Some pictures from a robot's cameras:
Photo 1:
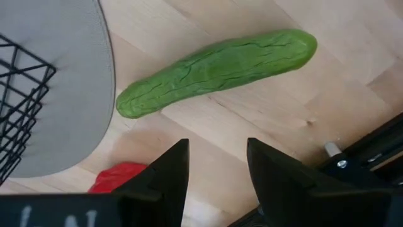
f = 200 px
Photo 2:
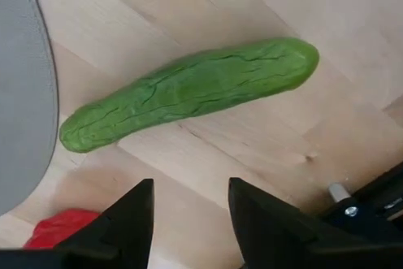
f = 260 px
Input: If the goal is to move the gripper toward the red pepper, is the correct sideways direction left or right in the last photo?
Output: Left
